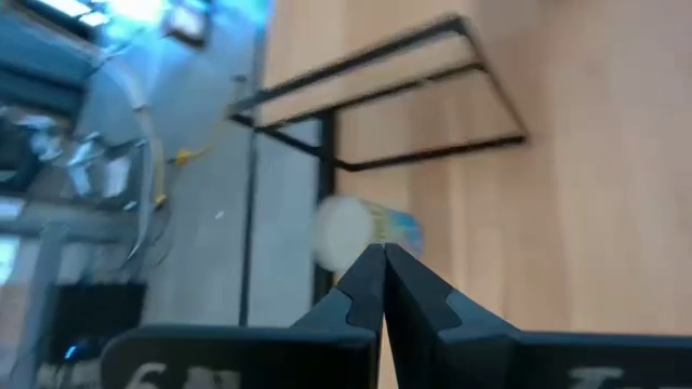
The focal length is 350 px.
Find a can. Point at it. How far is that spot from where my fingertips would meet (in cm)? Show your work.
Where the fingertips would meet: pixel (381, 259), depth ≈ 11.0 cm
Can: pixel (362, 228), depth ≈ 29.7 cm
Ahead = object depth − fingertip depth = 29.7 − 11.0 = 18.7 cm
Right of the fingertips ≈ 0.2 cm
Down from the fingertips ≈ 0.6 cm
Distance = √(ahead² + right² + down²) = √(18.7² + 0.2² + 0.6²) = 18.7 cm
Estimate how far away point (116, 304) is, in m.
2.243
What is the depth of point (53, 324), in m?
1.987
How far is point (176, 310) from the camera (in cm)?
212.6
